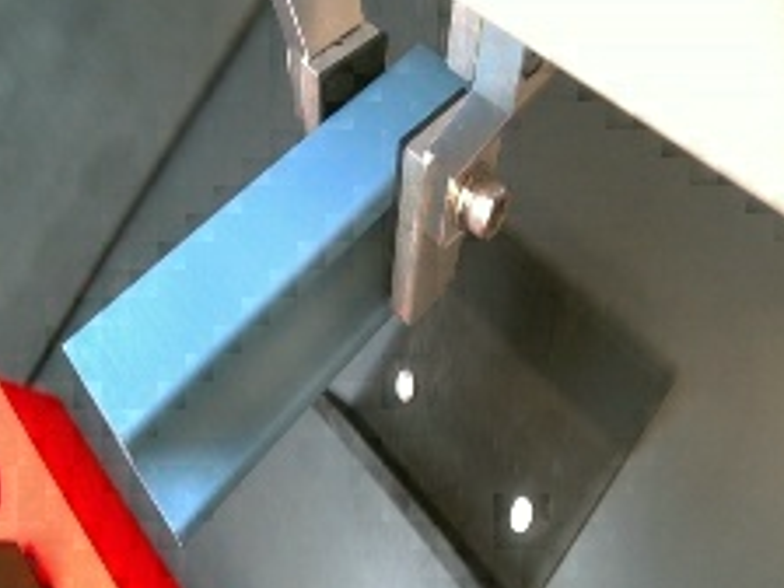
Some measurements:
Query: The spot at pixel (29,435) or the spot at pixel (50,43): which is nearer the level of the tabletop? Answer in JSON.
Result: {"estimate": "spot at pixel (29,435)"}
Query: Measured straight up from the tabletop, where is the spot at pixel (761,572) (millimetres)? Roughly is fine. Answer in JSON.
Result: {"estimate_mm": 0}
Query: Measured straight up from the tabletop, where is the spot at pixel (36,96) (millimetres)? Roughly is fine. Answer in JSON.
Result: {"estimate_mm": 67}
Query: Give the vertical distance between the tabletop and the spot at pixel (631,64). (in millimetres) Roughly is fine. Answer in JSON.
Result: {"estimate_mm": 223}
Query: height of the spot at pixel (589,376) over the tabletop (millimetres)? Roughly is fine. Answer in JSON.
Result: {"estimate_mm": 21}
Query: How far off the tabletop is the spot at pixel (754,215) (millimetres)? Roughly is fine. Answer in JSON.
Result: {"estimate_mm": 0}
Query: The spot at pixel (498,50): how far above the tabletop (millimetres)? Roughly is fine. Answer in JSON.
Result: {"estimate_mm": 191}
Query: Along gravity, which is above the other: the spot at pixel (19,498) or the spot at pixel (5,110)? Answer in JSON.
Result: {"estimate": "spot at pixel (5,110)"}
